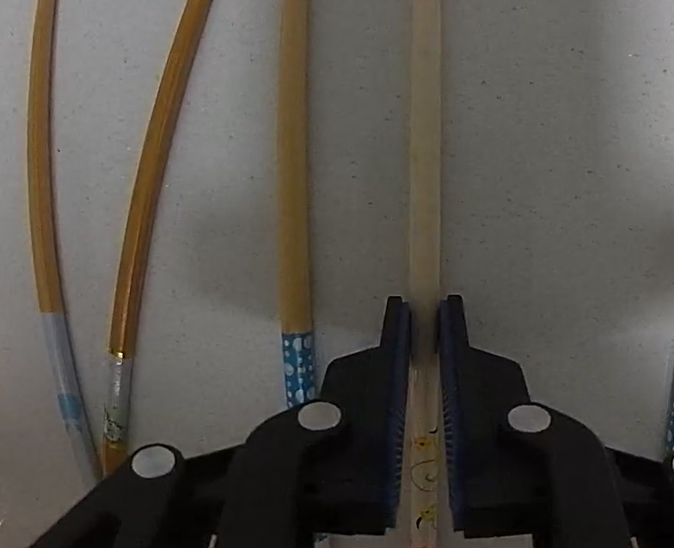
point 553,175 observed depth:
116 millimetres
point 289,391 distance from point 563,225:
81 millimetres
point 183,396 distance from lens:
146 millimetres
